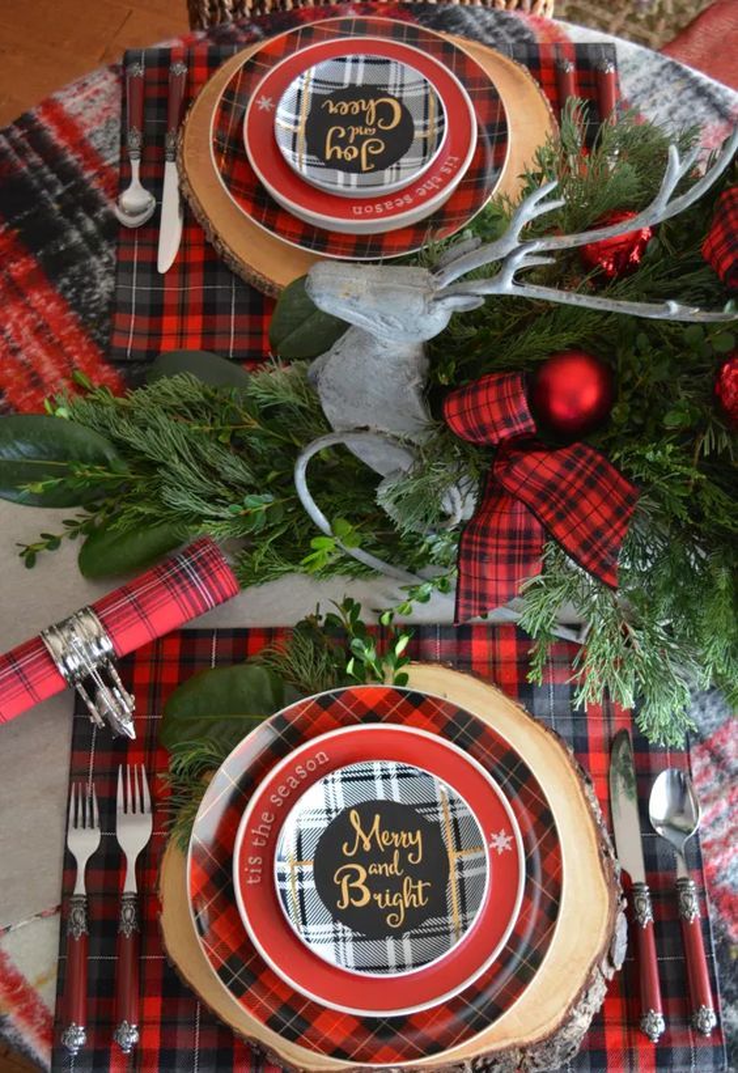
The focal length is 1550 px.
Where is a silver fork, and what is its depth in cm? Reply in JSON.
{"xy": [128, 916], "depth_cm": 111.6}
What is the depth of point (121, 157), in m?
1.329
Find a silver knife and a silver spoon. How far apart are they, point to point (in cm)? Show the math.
Silver knife: at (639, 882), depth ≈ 112.5 cm
Silver spoon: at (678, 831), depth ≈ 114.4 cm
Offset in the image plane ≈ 4.7 cm
Depth offset = 114.4 − 112.5 = 1.9 cm
Total distance = √(offset in the image plane² + depth offset²) = √(4.7² + 1.9²) = 5.1 cm
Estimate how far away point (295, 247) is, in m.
1.248
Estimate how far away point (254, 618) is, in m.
1.218
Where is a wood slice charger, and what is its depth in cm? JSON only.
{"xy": [291, 259], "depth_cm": 125.4}
